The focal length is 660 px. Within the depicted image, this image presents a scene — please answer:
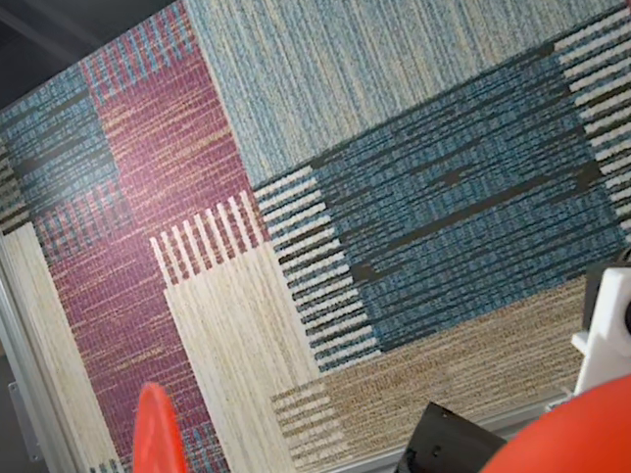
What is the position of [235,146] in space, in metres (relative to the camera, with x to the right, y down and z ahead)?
(-0.096, -0.091, 0.764)

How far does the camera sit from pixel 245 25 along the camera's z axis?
0.767 m

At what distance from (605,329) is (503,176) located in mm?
458

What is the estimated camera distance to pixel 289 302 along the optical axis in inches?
29.63

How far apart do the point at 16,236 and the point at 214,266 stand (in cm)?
25.9

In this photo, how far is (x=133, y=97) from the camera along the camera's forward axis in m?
0.777

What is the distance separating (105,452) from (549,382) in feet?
1.676

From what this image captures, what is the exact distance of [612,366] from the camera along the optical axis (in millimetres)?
299

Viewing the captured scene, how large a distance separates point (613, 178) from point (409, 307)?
225mm

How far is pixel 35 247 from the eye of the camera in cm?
78.3

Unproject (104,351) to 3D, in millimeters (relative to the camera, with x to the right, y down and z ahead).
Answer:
(-261, 132, 771)

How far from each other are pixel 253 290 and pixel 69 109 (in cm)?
30.3

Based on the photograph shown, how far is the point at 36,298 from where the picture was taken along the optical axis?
781 mm

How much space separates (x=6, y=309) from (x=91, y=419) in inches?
6.54

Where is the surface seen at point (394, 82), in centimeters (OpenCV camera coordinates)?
(7.4, -14.5, 75.0)

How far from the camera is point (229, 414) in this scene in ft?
2.479

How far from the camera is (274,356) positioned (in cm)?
75.3

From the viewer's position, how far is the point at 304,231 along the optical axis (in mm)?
754
